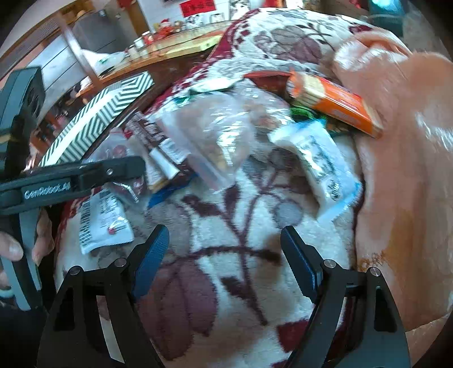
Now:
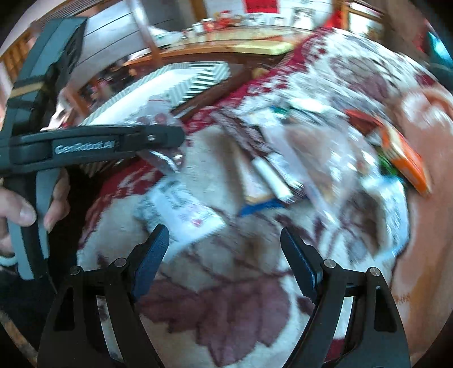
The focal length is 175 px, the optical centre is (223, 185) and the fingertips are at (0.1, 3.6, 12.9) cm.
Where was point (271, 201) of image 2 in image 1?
[169, 184]
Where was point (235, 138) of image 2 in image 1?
[138, 137]
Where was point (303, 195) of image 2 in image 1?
[188, 168]
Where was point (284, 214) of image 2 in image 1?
[192, 194]
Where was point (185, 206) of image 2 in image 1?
[106, 209]
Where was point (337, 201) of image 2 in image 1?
[234, 165]
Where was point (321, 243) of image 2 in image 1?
[235, 215]
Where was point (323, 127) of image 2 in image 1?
[210, 97]
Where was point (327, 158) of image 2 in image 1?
[209, 124]
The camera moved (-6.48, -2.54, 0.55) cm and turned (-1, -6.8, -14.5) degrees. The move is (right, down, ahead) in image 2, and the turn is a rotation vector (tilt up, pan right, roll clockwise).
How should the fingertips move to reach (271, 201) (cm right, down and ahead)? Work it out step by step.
Match in image 1: (169, 184)
Lens distortion: small
Corrected for the turn = (169, 184) rotated by (1, 6.8, 14.5) degrees = (193, 170)
Shift in x = 193 - 271 = -78 px
Pixels from centre = 193 - 223 = -30 px
Depth = (focal length × move right - pixels from centre × move ahead) / shift = (175 × (-6.48) - (-30) × 0.55) / (-78) = (-1134 - (-16.5)) / (-78) = -1117.5 / (-78) = 14.3 cm
Right of the camera = (x - centre x) × depth / focal length = (271 - 223) × 14.3 / 175 = 3.9 cm
Down from the camera = (y - centre y) × depth / focal length = (201 - 185) × 14.3 / 175 = 1.3 cm
From the fingertips = (right, down, depth) - fingertips = (3.9, 1.3, 14.3) - (0.1, 3.6, 12.9) = (3.8, -2.3, 1.4) cm
Between the fingers? no
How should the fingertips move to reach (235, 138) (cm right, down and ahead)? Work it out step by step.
Match in image 1: (138, 137)
Lens distortion: too large to triangulate
Estimated depth ≈ 16.4 cm
Right of the camera ≈ 1.1 cm
Down from the camera ≈ -4.6 cm
From the fingertips = (right, down, depth) - fingertips = (1.1, -4.6, 16.4) - (0.1, 3.6, 12.9) = (1.0, -8.2, 3.5) cm
Between the fingers? no
